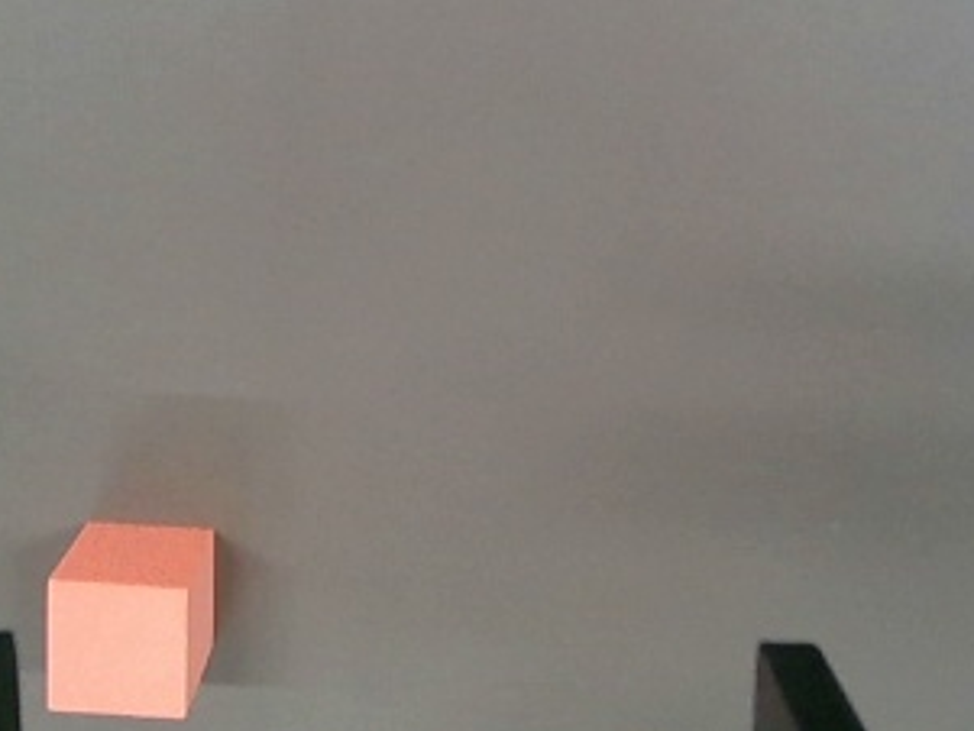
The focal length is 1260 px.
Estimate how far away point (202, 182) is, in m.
0.56
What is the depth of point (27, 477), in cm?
58.2
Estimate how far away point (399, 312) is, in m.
0.57
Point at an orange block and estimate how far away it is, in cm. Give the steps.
Location: (134, 619)
Endpoints: (126, 715), (134, 524)
Span in pixels = sqrt((134 - 126)^2 + (715 - 524)^2) = 191 px
True span ≈ 8.3 cm
Depth = focal length * true span / span in pixels = 1260 * 8.3 / 191 = 54.8 cm
